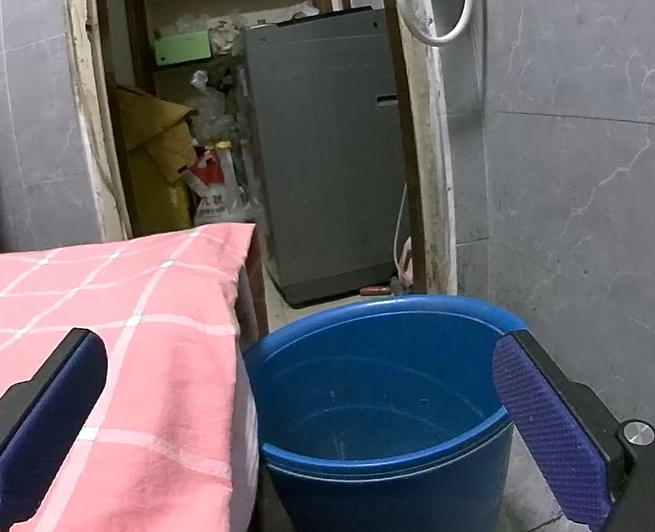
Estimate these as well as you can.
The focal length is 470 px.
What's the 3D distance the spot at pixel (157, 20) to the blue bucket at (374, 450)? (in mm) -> About 2049 millimetres.
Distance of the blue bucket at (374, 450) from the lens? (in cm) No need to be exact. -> Maybe 55 centimetres.
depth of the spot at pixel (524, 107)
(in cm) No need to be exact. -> Close to 80 centimetres.
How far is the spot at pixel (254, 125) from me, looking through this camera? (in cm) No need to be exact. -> About 131 centimetres.
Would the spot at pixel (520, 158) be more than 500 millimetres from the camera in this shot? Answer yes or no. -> yes
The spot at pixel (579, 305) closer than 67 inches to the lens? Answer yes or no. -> yes
